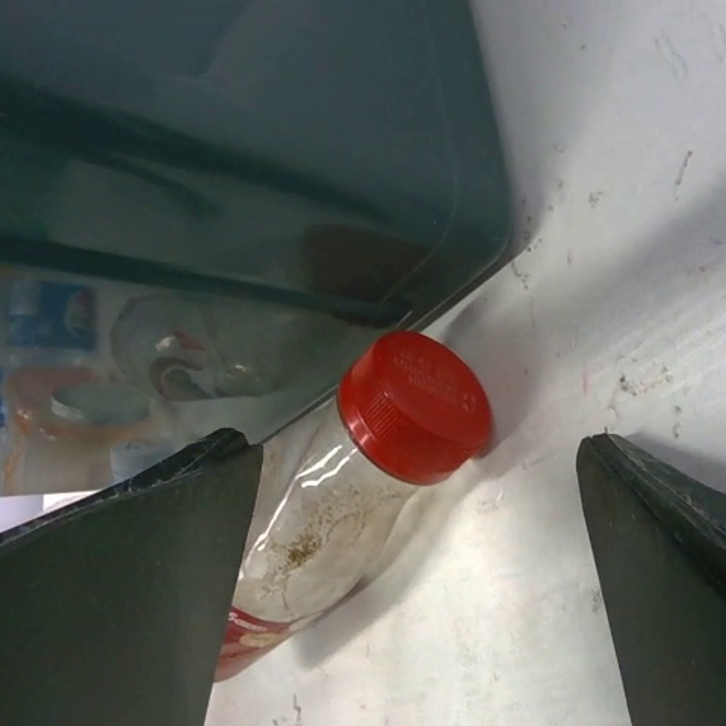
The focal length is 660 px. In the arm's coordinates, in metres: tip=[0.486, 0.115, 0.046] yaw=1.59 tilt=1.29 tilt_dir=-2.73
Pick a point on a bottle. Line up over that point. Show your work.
Bottle: at (398, 430)
Going straight down, the gripper lands at: (532, 451)
Offset right in the image ≈ -0.013 m
Offset up in the image ≈ 0.004 m
Image right, in the arm's axes = (cos(yaw), sin(yaw)) = (cos(1.59), sin(1.59)) = (-0.019, 1.000)
Image up, in the arm's axes = (-sin(yaw), cos(yaw)) = (-1.000, -0.019)
Move = offset right × image right + offset up × image up = -0.013 × (-0.019, 1.000) + 0.004 × (-1.000, -0.019) = (-0.004, -0.013) m
Target = tip + move = (0.486, 0.115) + (-0.004, -0.013) = (0.482, 0.102) m
Length of the move = √((-0.004)² + (-0.013)²) = 0.014 m
Lined up before the move (within 0.02 m)? 0.014 < 0.02, so yes
